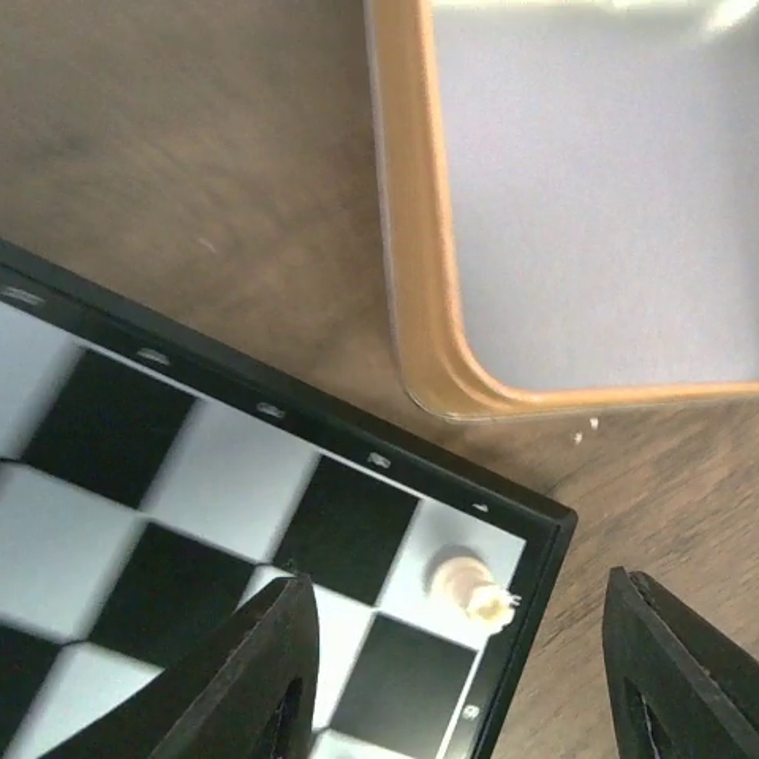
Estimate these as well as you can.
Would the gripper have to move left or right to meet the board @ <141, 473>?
left
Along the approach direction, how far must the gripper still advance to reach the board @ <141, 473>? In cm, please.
approximately 6 cm
